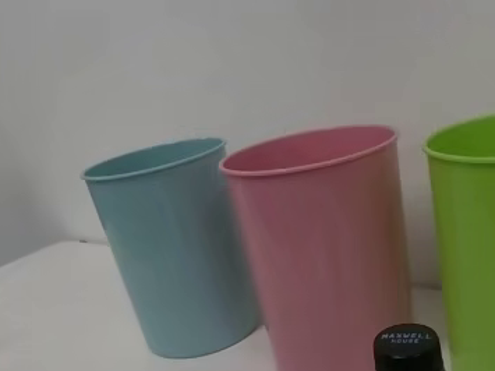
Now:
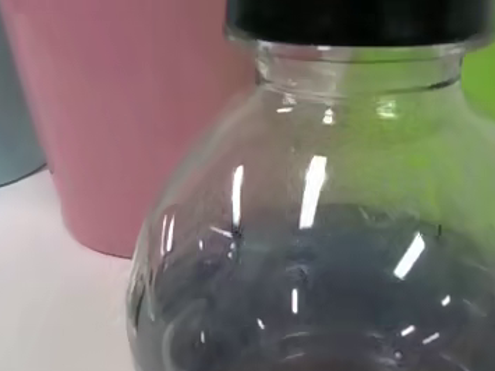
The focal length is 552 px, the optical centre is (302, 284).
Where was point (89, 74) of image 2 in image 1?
[300, 296]
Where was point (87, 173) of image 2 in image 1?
[297, 346]
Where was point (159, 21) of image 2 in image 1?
[337, 268]
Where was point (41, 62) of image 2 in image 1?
[273, 290]
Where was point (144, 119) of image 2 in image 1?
[330, 316]
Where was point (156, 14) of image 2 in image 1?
[335, 265]
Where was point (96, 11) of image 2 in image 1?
[304, 267]
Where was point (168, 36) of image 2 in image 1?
[342, 274]
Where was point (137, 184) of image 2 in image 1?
[326, 351]
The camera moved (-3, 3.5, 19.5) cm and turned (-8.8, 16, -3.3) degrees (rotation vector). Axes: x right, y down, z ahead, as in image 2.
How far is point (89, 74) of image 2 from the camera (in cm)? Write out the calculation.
Match in image 1: (300, 296)
Lens distortion: small
Corrected for the turn = (300, 296) rotated by (8.8, -16, 3.3) degrees = (142, 204)
Disparity in y = 204 - 74 = 130 px
Pixels from centre = 204 - 284 = -80 px
Depth = (focal length * move down - pixels from centre * move ahead) / disparity = (552 * 3.5 - (-80) * 19.5) / 130 = (1932 - (-1560)) / 130 = 3492 / 130 = 26.9 cm
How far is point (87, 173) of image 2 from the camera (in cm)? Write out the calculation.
Match in image 1: (297, 346)
Lens distortion: small
Corrected for the turn = (297, 346) rotated by (8.8, -16, 3.3) degrees = (137, 256)
Disparity in y = 256 - 173 = 83 px
Pixels from centre = 256 - 284 = -28 px
Depth = (focal length * move down - pixels from centre * move ahead) / disparity = (552 * 3.5 - (-28) * 19.5) / 83 = (1932 - (-546)) / 83 = 2478 / 83 = 29.9 cm
